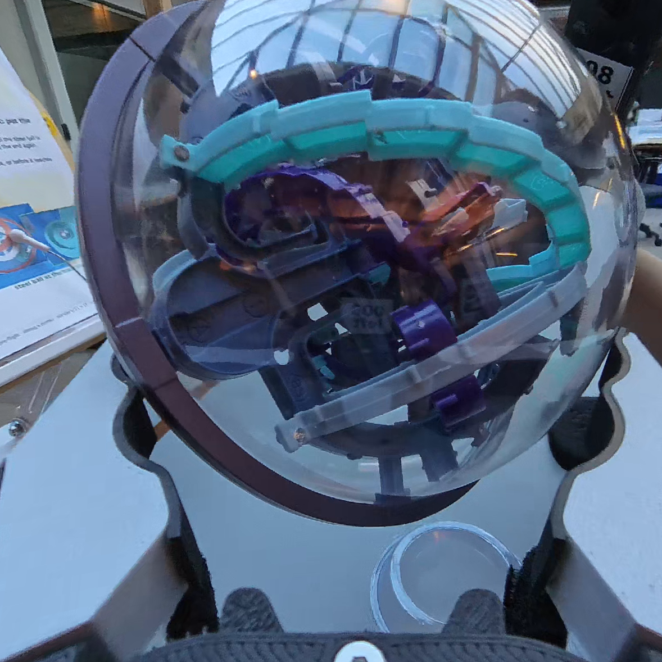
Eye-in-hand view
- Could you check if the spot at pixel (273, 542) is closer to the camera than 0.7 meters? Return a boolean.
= true
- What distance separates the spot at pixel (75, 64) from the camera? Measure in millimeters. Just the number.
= 5232
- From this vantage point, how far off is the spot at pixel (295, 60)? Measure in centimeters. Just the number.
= 10
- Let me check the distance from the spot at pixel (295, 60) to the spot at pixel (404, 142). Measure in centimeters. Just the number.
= 3
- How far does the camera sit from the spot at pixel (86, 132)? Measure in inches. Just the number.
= 4
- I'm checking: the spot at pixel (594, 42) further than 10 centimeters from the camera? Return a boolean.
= true
